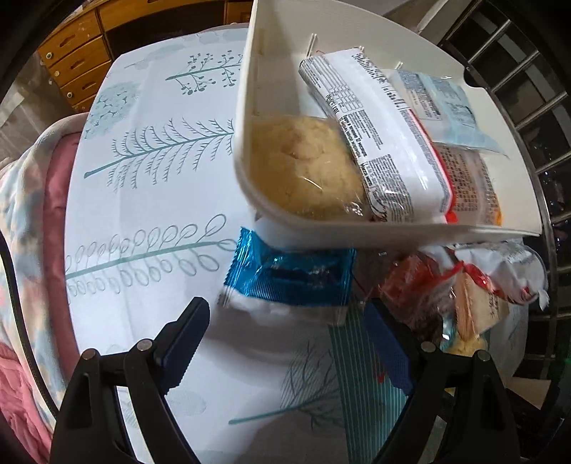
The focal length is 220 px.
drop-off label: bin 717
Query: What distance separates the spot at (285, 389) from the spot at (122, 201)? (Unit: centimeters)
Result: 18 cm
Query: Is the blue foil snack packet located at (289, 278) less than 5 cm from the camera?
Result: no
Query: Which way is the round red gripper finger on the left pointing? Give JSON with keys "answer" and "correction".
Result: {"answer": null, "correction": "the gripper finger on the left is black and blocky, not round and red"}
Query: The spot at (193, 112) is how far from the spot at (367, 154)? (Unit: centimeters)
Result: 14 cm
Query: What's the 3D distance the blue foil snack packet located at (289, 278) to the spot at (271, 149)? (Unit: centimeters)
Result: 8 cm
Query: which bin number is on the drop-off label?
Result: The drop-off label says bin 717.
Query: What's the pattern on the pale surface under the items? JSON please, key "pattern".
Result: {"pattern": "leafy sprigs"}
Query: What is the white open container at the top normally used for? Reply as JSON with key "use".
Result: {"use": "holding or storing items"}
